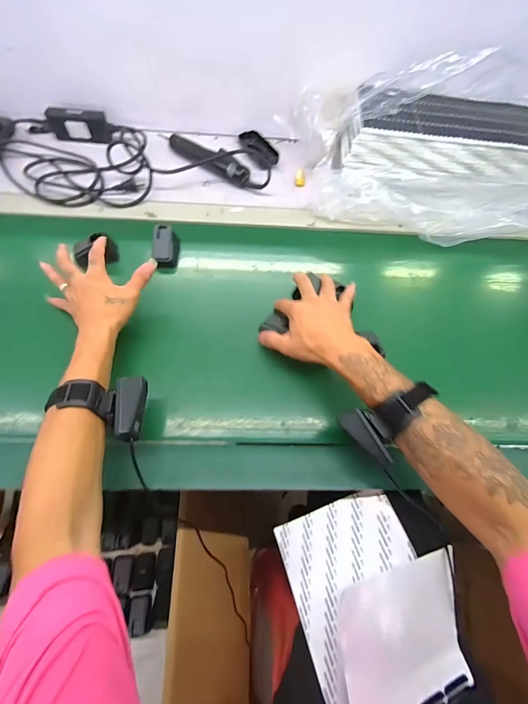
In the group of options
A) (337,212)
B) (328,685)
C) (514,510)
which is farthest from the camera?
(337,212)

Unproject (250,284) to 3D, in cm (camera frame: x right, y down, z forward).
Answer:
(-2.7, -13.8, 60.9)

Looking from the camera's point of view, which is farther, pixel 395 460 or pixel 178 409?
pixel 178 409

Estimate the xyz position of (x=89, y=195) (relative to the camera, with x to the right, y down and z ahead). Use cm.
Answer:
(-32.4, -29.0, 55.1)

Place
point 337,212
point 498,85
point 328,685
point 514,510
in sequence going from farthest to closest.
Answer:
point 498,85, point 337,212, point 328,685, point 514,510

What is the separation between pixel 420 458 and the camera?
1.011ft

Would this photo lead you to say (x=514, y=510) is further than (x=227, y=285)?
No

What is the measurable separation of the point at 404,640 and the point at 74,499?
406mm

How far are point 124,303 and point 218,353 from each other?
28.6 centimetres

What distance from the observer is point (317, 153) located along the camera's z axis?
0.591 m

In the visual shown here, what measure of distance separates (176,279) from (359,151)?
421 mm

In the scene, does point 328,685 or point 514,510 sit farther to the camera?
point 328,685

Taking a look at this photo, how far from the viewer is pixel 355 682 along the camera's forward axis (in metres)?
0.323

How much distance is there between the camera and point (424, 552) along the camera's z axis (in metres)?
0.363

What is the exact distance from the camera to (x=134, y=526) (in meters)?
0.647

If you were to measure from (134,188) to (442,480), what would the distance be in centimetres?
67.1

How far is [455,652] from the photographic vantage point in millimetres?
368

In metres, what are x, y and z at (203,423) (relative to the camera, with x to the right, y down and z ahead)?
(-0.082, 0.096, 0.400)

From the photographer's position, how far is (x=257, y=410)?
0.713 meters

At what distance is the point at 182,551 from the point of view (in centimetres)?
58.8

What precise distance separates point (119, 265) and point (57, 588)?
0.448m

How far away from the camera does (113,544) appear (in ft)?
2.088

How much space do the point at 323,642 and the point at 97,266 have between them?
565mm
